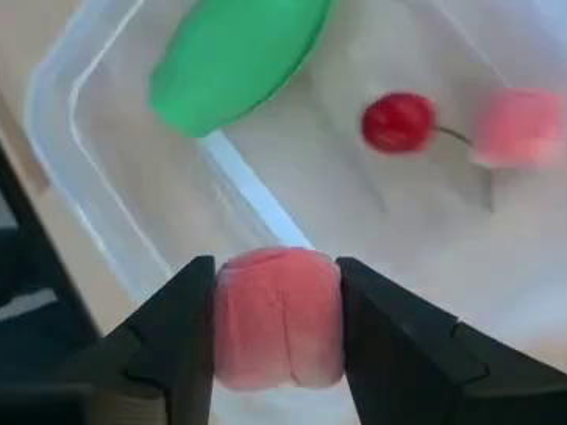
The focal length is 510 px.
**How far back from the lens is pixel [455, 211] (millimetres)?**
209

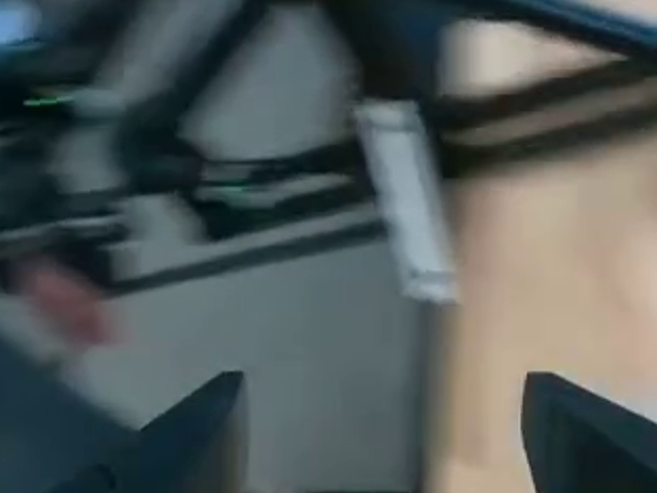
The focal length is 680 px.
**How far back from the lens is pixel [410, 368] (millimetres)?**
490

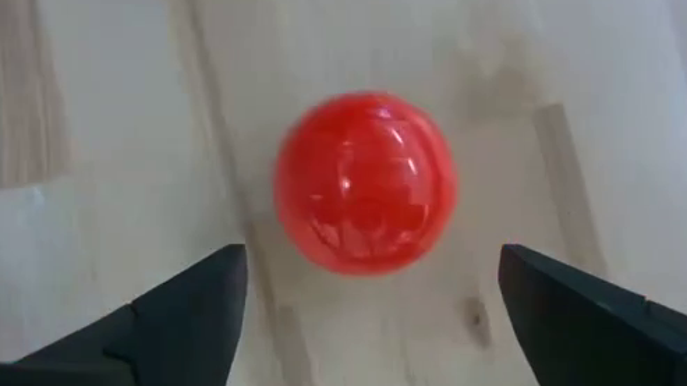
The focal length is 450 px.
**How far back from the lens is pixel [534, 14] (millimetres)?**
162

